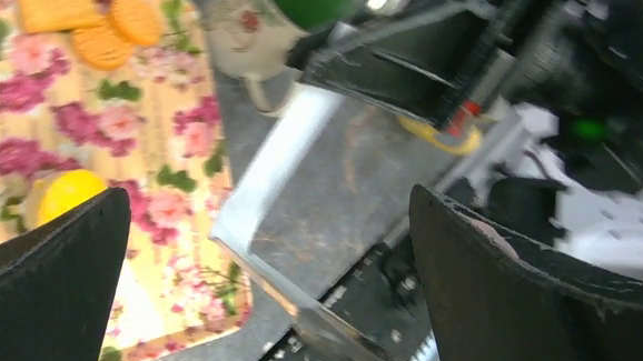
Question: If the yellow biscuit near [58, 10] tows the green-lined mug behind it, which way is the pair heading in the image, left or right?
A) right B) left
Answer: B)

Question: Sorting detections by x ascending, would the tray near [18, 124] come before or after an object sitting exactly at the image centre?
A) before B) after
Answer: A)

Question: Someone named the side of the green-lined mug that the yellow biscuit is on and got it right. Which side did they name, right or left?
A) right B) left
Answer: B)

